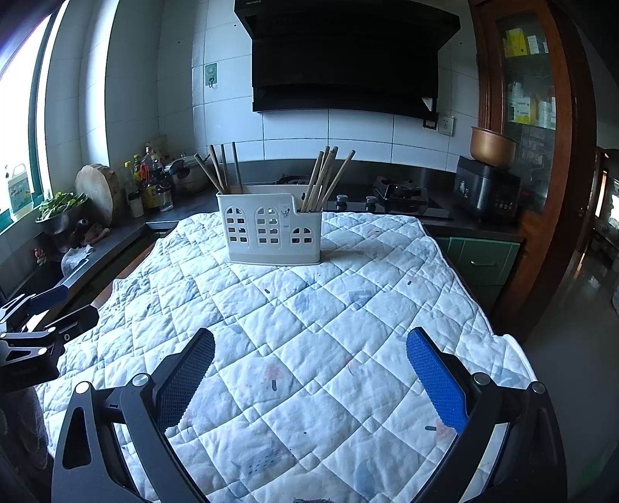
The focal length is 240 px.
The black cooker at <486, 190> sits 69 cm from the camera.
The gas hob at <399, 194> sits 88 cm from the camera.
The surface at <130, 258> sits 69 cm from the camera.
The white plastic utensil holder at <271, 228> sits 42 cm from the camera.
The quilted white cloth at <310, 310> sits 35 cm from the camera.
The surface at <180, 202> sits 95 cm from the camera.
